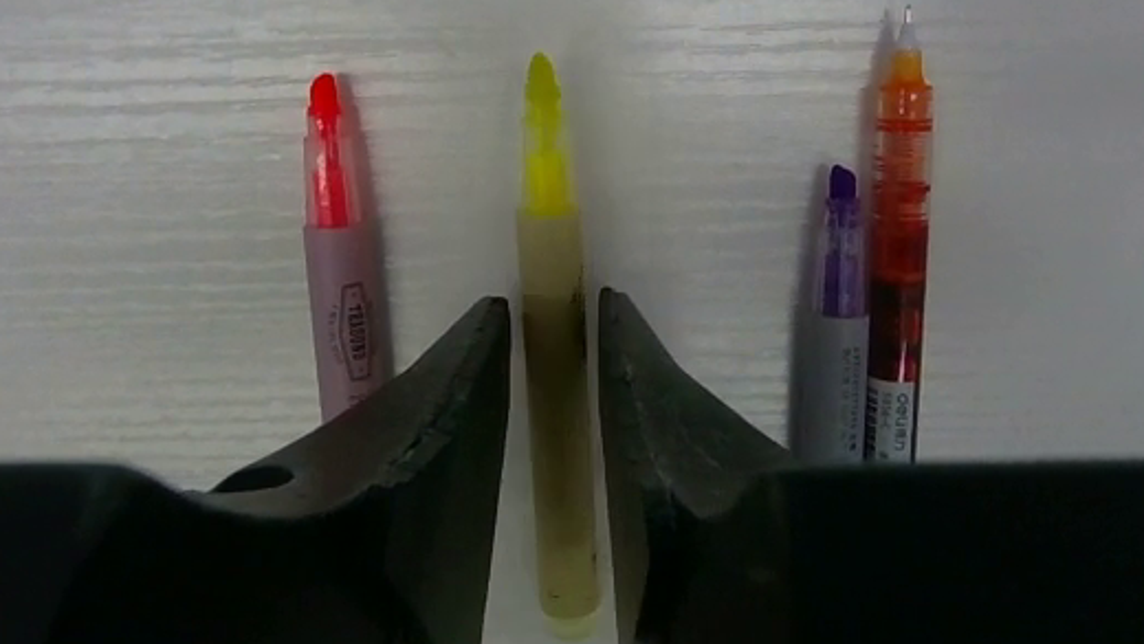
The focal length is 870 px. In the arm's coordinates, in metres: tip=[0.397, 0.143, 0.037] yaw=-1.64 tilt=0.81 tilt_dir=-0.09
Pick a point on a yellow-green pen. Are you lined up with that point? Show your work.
Yellow-green pen: at (551, 236)
Going straight down, the gripper lands at: (552, 316)
Offset right in the picture ~ 0.000 m
Offset up in the picture ~ 0.014 m
Picture right, in the arm's axes = (cos(yaw), sin(yaw)) = (cos(-1.64), sin(-1.64)) = (-0.069, -0.998)
Picture up, in the arm's axes = (-sin(yaw), cos(yaw)) = (0.998, -0.069)
Move = offset right * picture right + offset up * picture up = 0.000 * (-0.069, -0.998) + 0.014 * (0.998, -0.069) = (0.014, -0.001) m
New position = tip + move = (0.397, 0.143) + (0.014, -0.001) = (0.411, 0.142) m
Distance to move = sqrt(0.014**2 + (-0.001)**2) = 0.014 m
Lined up (within 0.02 m)? 0.014 < 0.02, so yes
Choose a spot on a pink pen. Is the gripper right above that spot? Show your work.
Pink pen: at (350, 335)
Going straight down, the gripper lands at: (552, 316)
Offset right in the picture ~ -0.036 m
Offset up in the picture ~ -0.003 m
Picture right, in the arm's axes = (cos(yaw), sin(yaw)) = (cos(-1.64), sin(-1.64)) = (-0.069, -0.998)
Picture up, in the arm's axes = (-sin(yaw), cos(yaw)) = (0.998, -0.069)
Move = offset right * picture right + offset up * picture up = -0.036 * (-0.069, -0.998) + (-0.003) * (0.998, -0.069) = (-0.001, 0.036) m
New position = tip + move = (0.397, 0.143) + (-0.001, 0.036) = (0.396, 0.179) m
Distance to move = sqrt((-0.001)**2 + 0.036**2) = 0.036 m
Lined up (within 0.02 m)? 0.036 >= 0.02, so no
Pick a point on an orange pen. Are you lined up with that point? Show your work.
Orange pen: at (903, 97)
Going straight down, the gripper lands at: (552, 316)
Offset right in the picture ~ 0.061 m
Offset up in the picture ~ 0.037 m
Picture right, in the arm's axes = (cos(yaw), sin(yaw)) = (cos(-1.64), sin(-1.64)) = (-0.069, -0.998)
Picture up, in the arm's axes = (-sin(yaw), cos(yaw)) = (0.998, -0.069)
Move = offset right * picture right + offset up * picture up = 0.061 * (-0.069, -0.998) + 0.037 * (0.998, -0.069) = (0.033, -0.063) m
New position = tip + move = (0.397, 0.143) + (0.033, -0.063) = (0.430, 0.080) m
Distance to move = sqrt(0.033**2 + (-0.063)**2) = 0.071 m
Lined up (within 0.02 m)? 0.071 >= 0.02, so no
